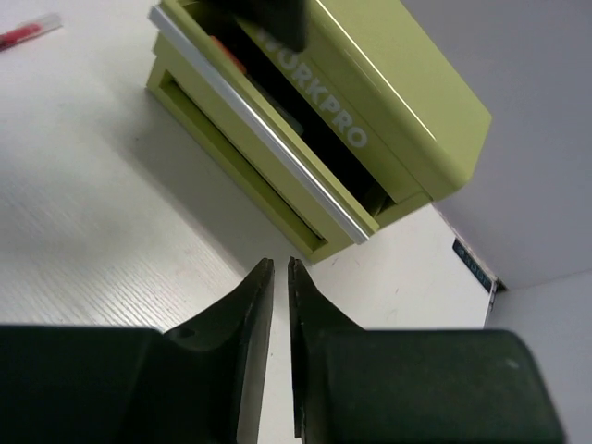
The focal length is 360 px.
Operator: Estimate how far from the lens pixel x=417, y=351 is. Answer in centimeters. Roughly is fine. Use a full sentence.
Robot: The estimated depth of pixel x=417, y=351 from the camera is 3cm.
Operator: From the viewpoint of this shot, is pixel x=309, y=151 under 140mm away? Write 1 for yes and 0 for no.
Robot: 0
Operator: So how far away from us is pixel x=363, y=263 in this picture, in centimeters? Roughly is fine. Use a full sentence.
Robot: From the lens, pixel x=363, y=263 is about 48cm away.
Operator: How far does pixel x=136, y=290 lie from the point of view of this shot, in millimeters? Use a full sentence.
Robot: Measured from the camera, pixel x=136, y=290 is 310mm away.
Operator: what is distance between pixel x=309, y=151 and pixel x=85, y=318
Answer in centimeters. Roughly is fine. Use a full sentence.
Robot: The distance of pixel x=309, y=151 from pixel x=85, y=318 is about 22cm.
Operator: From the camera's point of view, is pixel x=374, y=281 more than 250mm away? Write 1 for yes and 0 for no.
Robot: 1
